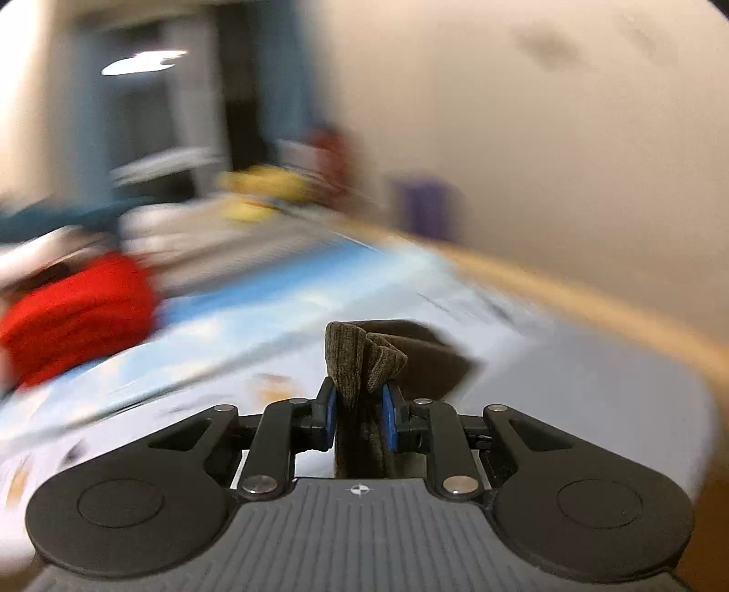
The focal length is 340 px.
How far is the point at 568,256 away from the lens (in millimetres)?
989

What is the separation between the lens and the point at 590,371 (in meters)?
0.44

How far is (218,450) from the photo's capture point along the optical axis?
7.1 cm

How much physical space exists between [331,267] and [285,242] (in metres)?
0.42

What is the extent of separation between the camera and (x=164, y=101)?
167.2cm

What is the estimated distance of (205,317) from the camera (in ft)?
2.93

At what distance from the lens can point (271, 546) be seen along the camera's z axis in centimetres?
4.2

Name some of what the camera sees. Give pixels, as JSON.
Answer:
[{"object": "pants", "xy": [364, 360]}]

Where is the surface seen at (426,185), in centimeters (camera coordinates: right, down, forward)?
(26.7, -49.4, 131.6)

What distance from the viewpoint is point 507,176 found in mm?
1085

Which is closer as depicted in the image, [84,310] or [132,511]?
[132,511]

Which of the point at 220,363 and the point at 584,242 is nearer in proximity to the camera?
the point at 220,363

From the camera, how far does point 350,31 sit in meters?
1.33

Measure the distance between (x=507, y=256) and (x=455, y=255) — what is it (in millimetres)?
448

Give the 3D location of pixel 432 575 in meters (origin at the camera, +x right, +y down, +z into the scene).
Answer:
(0.010, 0.038, 0.036)

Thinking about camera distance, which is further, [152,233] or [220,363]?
[152,233]

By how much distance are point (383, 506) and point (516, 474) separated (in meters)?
0.03

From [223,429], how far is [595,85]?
113.8 cm
